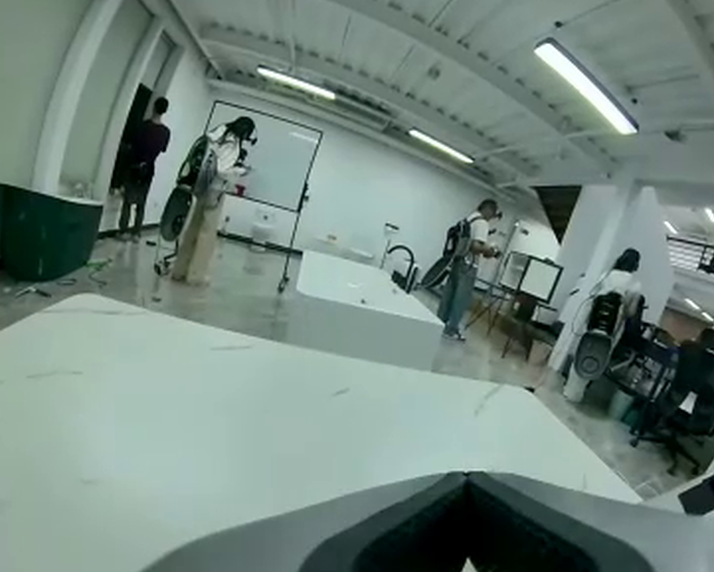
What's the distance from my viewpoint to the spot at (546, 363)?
3.48 meters.

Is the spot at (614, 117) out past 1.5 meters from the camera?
Yes.

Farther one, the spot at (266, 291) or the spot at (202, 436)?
The spot at (266, 291).

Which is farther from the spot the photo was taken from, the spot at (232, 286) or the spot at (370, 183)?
The spot at (370, 183).

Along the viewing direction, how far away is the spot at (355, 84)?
4.26 meters.

